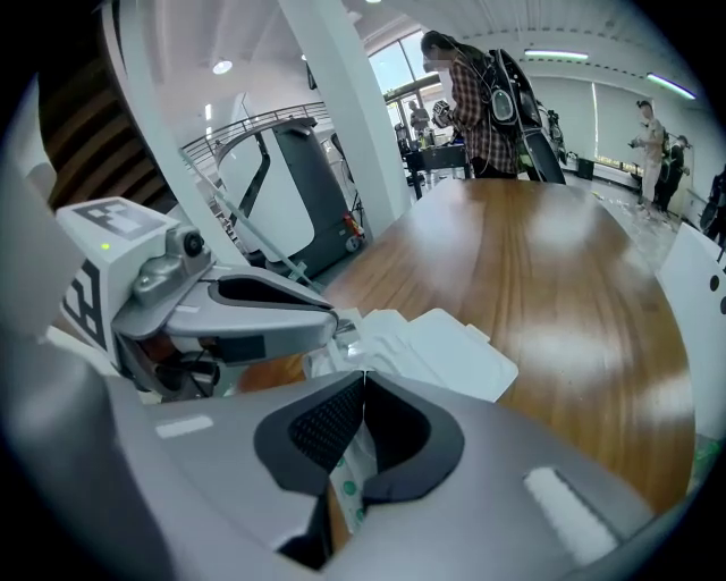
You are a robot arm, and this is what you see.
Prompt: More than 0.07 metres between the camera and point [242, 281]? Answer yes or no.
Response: Yes.

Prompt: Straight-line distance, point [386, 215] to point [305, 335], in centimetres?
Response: Roughly 100 centimetres.

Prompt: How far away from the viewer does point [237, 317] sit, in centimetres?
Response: Looks like 8 centimetres.

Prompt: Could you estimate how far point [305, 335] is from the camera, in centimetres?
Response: Around 10 centimetres.

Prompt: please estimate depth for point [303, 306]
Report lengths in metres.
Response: Close to 0.11 metres.

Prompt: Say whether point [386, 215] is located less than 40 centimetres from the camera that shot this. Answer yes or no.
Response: No.

